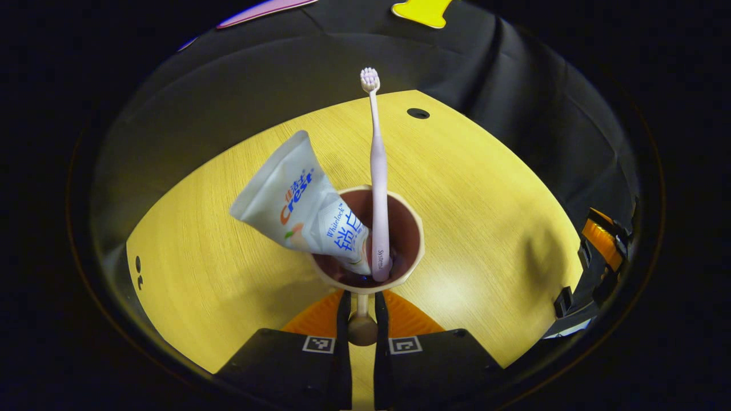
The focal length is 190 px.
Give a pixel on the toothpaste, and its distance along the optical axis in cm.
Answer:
(302, 199), 7.2 cm

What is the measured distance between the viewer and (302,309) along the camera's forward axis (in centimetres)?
17.4

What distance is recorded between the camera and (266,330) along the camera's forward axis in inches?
2.51

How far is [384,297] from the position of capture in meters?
0.123

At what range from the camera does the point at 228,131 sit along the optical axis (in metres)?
0.243

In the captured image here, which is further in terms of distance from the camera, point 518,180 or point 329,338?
point 518,180

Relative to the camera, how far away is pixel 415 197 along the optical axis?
24.9cm

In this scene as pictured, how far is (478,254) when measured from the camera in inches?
8.23

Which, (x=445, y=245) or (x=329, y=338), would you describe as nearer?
(x=329, y=338)

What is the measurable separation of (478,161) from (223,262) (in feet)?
1.520

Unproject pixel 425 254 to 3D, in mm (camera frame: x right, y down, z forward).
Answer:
(75, 62, 212)

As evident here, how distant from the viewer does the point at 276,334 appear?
0.203 feet

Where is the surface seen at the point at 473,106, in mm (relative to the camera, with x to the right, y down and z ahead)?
(434, -475, 525)

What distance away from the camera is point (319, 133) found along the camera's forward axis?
306 millimetres

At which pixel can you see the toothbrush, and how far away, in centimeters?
[378, 188], 12.4 centimeters

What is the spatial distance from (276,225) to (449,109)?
0.517 meters

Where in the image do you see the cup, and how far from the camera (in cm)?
(412, 240), 12.9 cm

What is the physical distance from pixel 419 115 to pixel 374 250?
14.78 inches

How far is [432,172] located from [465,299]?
21.8 centimetres
